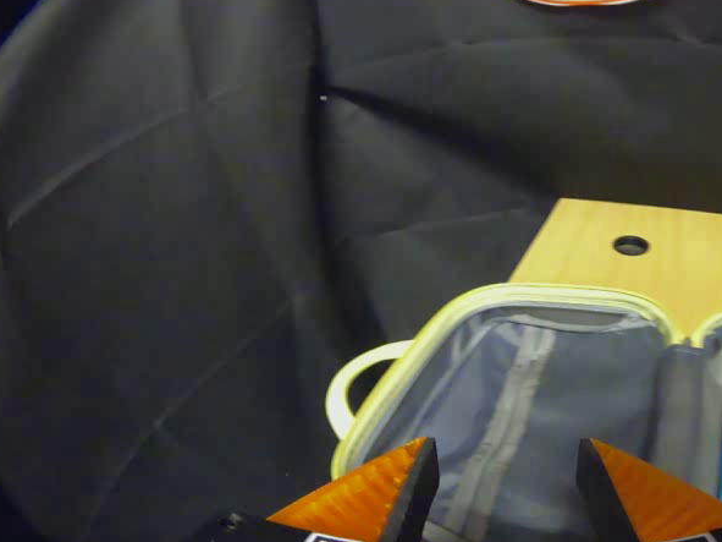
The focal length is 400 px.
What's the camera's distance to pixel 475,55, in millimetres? Along the camera's viewing axis, pixel 475,55 is 514 millimetres out.
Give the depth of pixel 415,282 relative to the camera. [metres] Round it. The camera is separated from pixel 415,282 by 0.84 metres.
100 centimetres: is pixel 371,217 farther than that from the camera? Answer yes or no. no
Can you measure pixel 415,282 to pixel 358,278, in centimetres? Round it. The segment joining pixel 415,282 and pixel 358,278 has a length of 13 centimetres.
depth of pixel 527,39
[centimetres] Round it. The z-distance from the camera to pixel 527,39 is 44 centimetres.
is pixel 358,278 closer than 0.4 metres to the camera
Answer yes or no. no
